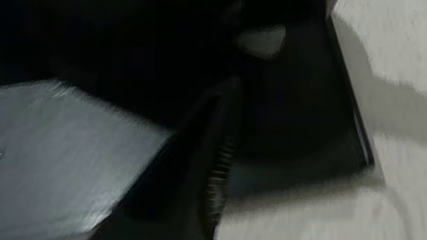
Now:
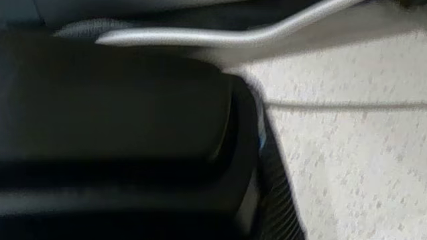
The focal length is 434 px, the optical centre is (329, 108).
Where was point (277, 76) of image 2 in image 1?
out of view
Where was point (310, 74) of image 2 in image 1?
out of view
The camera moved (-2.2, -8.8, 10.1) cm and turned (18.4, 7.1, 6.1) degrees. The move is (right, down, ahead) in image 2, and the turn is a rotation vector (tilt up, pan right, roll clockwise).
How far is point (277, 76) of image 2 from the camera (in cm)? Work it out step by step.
Same point in image 1: out of view, so can't triangulate
Depth: about 34.3 cm
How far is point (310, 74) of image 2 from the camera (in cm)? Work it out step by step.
Same point in image 1: out of view, so can't triangulate
Depth: about 35.4 cm
